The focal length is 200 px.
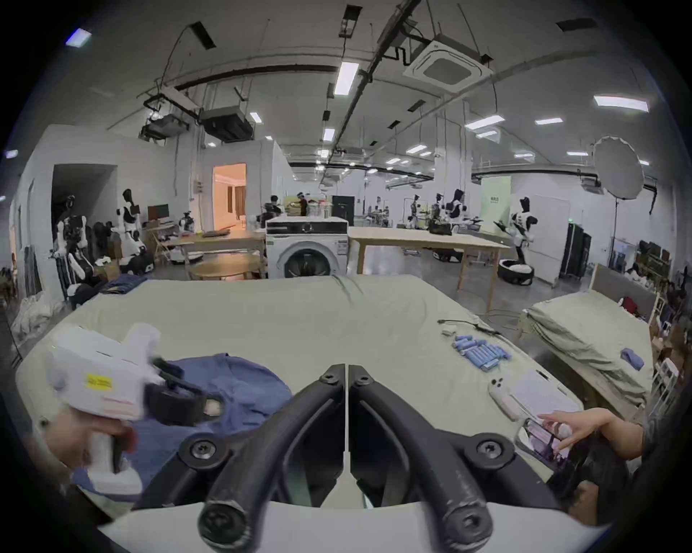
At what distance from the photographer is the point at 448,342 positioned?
1.870 ft

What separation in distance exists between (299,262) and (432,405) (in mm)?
1322

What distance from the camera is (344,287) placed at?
3.233 ft

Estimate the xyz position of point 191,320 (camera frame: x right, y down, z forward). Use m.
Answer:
(-0.556, 0.159, 0.595)

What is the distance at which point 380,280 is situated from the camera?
1.10 m

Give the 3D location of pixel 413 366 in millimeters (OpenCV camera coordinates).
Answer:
(174, 231, 481)

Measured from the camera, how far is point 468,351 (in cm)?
51.3

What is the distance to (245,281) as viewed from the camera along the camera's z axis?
1.01 m

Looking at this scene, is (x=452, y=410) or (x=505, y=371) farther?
(x=505, y=371)

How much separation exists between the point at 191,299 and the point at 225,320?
0.973 ft

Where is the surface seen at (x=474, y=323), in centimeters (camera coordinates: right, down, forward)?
(49.0, 17.9, 67.0)

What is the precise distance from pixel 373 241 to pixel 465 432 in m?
1.31

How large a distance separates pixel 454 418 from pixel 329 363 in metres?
0.32

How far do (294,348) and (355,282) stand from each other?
22.84 inches

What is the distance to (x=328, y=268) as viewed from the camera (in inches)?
60.40

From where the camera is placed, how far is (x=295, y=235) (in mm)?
1436

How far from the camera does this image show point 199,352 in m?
0.46

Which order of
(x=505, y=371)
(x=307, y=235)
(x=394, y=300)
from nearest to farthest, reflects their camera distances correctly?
1. (x=505, y=371)
2. (x=394, y=300)
3. (x=307, y=235)

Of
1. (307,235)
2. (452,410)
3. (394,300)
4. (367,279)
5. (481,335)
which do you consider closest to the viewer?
(452,410)

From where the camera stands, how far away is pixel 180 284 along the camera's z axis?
88.6 centimetres

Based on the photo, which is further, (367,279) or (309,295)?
(367,279)

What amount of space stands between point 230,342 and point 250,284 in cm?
49.7
